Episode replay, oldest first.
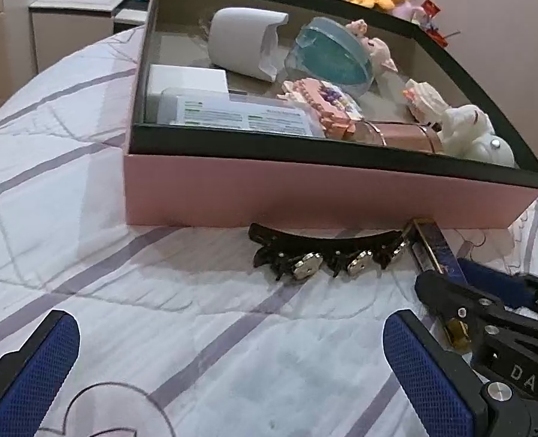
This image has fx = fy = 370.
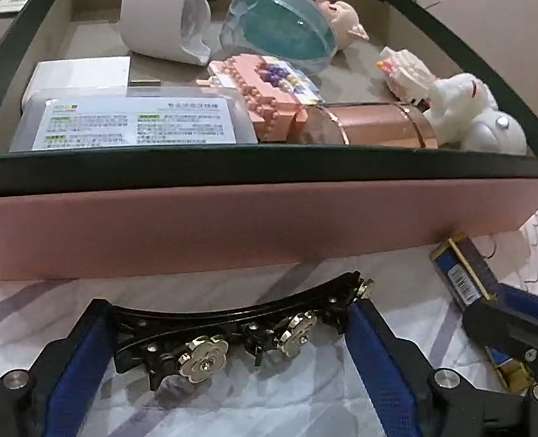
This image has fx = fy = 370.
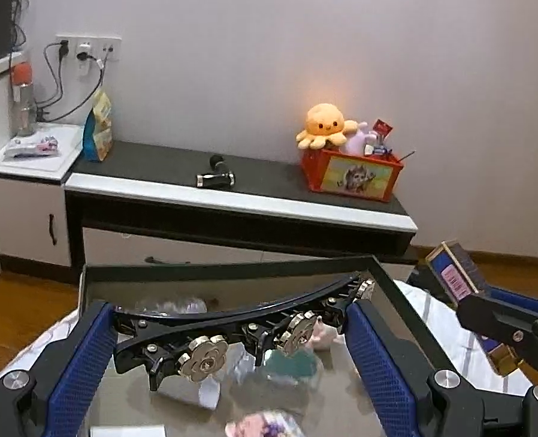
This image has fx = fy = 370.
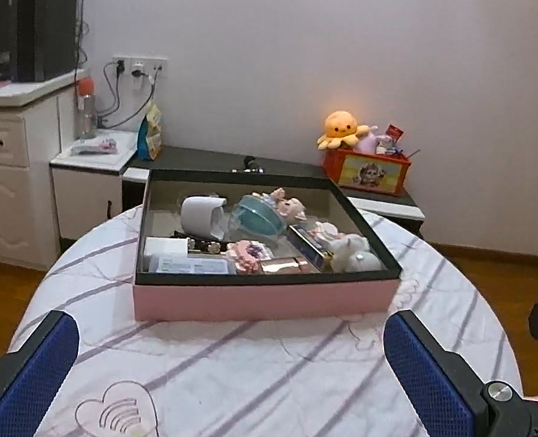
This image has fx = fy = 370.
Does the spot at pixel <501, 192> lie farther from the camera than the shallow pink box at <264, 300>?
Yep
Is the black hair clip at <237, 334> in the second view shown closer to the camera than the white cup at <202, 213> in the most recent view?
Yep
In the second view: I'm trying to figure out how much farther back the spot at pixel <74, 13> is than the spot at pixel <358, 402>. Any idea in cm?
9.9 centimeters
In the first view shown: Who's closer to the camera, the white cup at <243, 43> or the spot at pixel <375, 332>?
The spot at pixel <375, 332>
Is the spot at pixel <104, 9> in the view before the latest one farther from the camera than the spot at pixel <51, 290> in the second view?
Yep
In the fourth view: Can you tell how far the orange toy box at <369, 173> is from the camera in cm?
142.8 centimeters
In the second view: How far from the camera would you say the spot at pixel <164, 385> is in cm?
10.1 centimeters
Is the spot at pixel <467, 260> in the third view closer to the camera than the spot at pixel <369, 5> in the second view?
Yep
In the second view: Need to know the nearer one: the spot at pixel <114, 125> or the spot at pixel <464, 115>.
The spot at pixel <114, 125>
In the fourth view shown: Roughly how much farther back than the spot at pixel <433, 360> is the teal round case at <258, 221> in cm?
36.3 centimeters
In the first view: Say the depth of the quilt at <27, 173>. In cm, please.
16.1 centimeters
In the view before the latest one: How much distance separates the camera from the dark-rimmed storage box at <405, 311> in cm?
31.7 centimeters
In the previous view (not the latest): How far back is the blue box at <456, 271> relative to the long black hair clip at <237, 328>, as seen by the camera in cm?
6.0 centimeters
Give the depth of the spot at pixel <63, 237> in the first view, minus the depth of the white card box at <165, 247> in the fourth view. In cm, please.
-24.8 centimeters
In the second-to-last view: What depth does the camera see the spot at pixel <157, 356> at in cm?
10.2 centimeters
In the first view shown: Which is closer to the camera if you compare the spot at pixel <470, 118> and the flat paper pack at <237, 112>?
The flat paper pack at <237, 112>
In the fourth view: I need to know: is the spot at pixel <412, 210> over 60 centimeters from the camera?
Yep
